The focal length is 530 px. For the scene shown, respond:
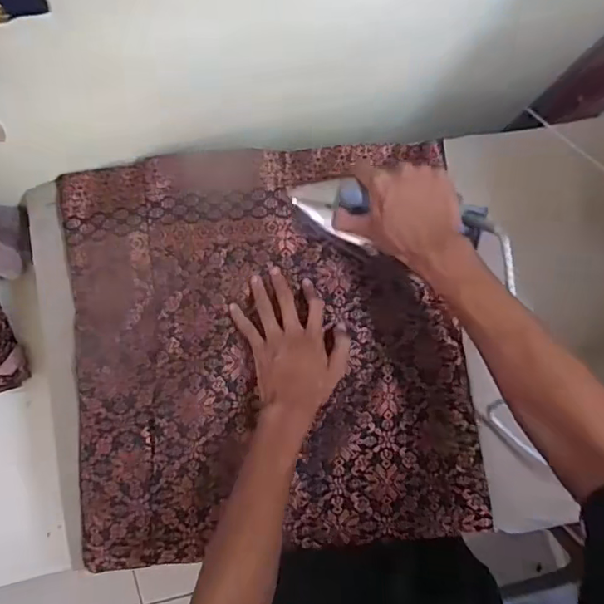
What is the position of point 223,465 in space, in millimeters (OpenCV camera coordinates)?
(-96, 200, 631)

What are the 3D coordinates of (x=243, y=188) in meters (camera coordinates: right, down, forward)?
(-0.073, -0.139, 0.673)

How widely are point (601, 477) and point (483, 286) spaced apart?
181mm

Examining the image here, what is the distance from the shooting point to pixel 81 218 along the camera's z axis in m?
0.673

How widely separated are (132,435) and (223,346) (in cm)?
15.6

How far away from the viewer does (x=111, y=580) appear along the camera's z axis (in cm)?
168.1

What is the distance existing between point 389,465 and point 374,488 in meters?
0.032

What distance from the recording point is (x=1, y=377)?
0.760 metres

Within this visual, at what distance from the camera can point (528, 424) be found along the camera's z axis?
44.3 centimetres

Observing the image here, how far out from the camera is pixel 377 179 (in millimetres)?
544

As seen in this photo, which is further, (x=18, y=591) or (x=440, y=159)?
(x=18, y=591)

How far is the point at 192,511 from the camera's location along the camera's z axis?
2.029 feet

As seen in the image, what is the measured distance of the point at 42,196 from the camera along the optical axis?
67.3 cm

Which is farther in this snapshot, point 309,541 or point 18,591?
point 18,591

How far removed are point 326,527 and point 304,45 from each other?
0.515 metres

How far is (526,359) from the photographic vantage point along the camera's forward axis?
45.3cm

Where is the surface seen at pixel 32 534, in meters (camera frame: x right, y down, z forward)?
(-0.440, 0.380, 0.827)

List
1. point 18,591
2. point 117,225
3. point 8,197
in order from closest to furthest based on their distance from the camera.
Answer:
point 117,225
point 8,197
point 18,591

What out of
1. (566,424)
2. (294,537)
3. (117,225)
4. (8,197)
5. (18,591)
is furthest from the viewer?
(18,591)

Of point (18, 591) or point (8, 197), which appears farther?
point (18, 591)

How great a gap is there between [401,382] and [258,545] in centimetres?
26.8

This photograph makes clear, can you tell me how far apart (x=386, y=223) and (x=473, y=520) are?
365 mm

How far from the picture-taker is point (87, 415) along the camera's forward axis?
638 mm
